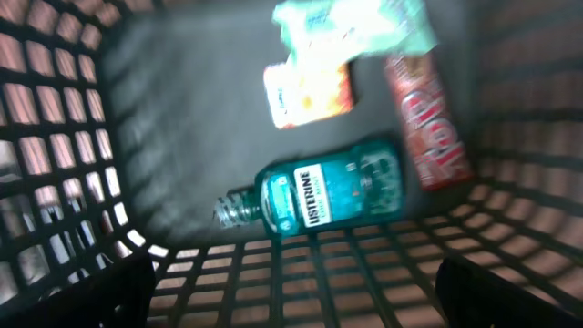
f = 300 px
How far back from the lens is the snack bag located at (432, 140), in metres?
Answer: It's 0.287 m away.
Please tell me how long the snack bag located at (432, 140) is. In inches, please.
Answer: Somewhere around 5.1 in.
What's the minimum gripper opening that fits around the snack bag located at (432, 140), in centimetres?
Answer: About 4.2 cm across.
